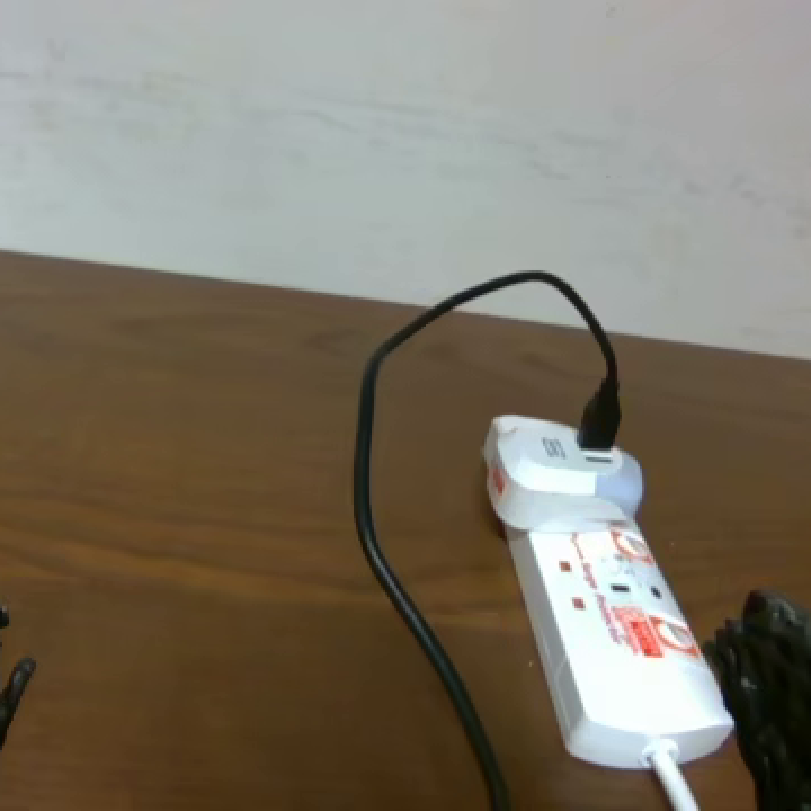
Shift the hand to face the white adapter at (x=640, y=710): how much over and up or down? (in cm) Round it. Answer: 11 cm to the right, then 14 cm down
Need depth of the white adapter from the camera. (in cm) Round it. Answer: 26 cm
